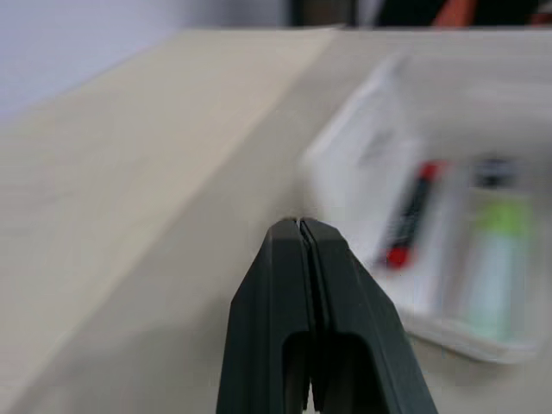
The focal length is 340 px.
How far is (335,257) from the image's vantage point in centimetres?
7.1

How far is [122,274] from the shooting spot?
0.809 ft

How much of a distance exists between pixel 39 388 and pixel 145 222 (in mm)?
137

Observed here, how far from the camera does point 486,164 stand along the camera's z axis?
286mm

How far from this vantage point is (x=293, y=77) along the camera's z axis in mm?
507

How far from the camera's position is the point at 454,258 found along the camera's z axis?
21.5 cm

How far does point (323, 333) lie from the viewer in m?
0.060

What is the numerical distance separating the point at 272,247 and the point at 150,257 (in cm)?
20.9

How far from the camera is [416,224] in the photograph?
0.239 meters

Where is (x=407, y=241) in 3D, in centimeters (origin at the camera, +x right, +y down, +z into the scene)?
(8.9, 2.2, 22.9)

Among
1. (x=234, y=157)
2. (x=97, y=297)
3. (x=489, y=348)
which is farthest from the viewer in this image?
(x=234, y=157)

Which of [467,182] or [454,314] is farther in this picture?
[467,182]

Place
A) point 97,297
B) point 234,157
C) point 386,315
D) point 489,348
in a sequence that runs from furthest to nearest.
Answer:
point 234,157 → point 97,297 → point 489,348 → point 386,315

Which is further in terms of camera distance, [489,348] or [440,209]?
[440,209]

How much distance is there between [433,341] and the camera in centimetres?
18.0

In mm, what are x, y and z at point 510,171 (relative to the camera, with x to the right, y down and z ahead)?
(193, -31, 277)

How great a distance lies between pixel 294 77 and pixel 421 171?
29.4cm

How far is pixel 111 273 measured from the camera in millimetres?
248

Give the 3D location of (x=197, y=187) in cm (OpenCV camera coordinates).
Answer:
(-7.4, -2.0, 32.2)

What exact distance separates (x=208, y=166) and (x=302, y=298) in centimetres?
29.9

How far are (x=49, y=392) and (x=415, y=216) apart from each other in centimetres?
25.0

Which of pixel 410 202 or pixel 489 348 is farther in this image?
pixel 410 202

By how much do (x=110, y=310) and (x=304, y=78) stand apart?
0.405 metres
